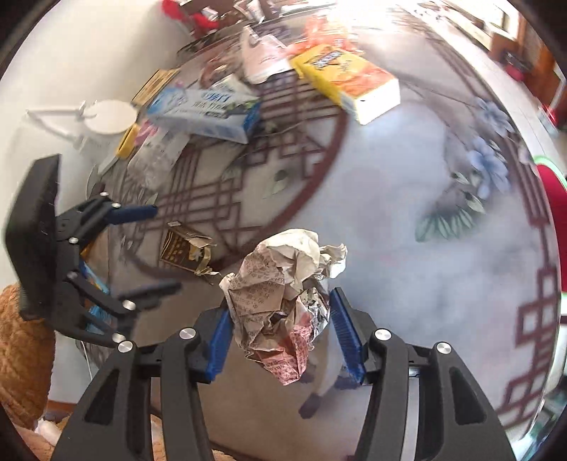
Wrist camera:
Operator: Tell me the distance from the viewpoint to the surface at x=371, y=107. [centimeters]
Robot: approximately 17.3 centimeters
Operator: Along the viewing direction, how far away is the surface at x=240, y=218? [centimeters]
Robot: approximately 21.3 centimeters
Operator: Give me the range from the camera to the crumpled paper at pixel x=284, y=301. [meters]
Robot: approximately 0.105 meters
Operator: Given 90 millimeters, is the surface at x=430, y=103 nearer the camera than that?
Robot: no
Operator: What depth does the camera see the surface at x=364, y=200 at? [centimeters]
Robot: approximately 17.4 centimeters
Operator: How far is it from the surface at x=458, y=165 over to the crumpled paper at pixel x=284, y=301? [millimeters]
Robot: approximately 196 millimeters
